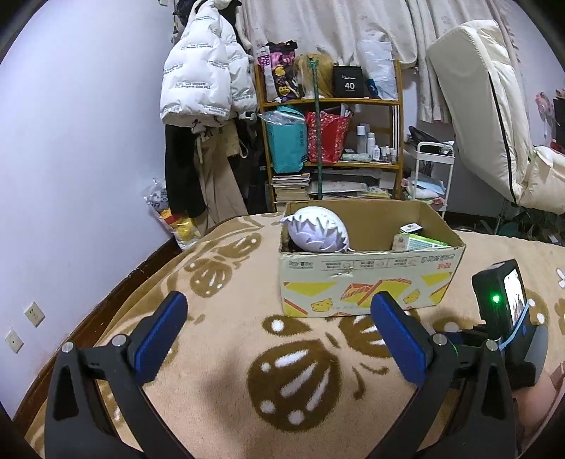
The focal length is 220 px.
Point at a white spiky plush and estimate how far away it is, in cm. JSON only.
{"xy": [316, 230], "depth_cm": 20.4}
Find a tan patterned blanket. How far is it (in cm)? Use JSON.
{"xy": [250, 381], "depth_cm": 20.7}
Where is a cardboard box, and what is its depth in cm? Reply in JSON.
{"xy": [318, 284], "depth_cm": 24.1}
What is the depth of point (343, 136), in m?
0.950
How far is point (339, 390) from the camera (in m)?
0.188
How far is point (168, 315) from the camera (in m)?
0.082
